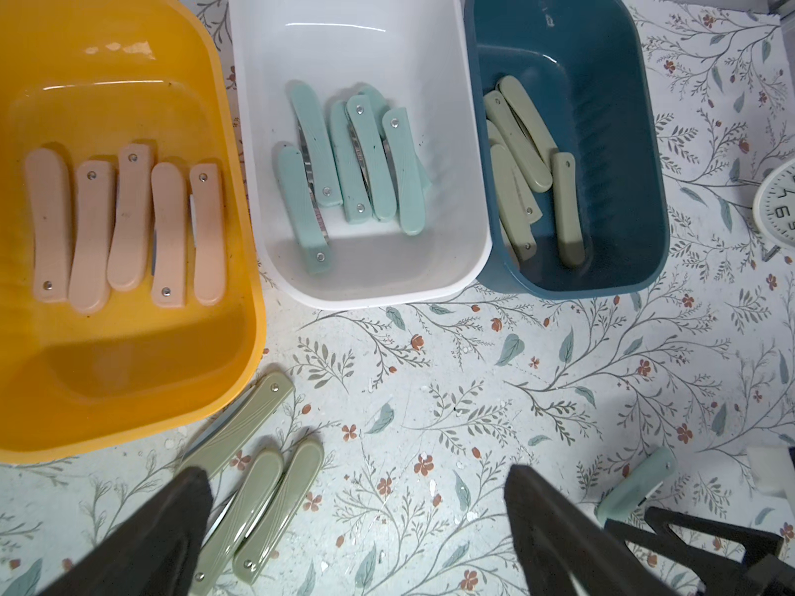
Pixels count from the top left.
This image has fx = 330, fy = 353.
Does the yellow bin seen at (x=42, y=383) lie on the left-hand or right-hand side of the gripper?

left

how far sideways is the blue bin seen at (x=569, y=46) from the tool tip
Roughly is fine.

8 inches right

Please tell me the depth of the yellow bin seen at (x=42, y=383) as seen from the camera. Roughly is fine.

approximately 9 inches

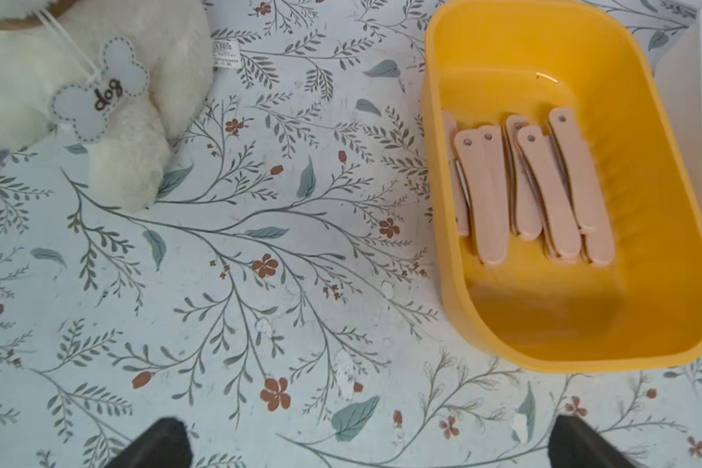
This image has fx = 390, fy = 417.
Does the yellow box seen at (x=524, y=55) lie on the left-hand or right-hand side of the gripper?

right

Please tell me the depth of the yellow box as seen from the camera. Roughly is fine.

approximately 13 inches

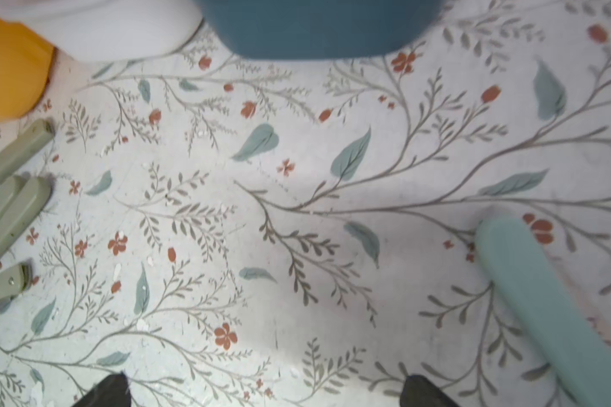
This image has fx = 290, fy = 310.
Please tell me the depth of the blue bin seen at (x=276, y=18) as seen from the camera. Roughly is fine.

approximately 6 inches

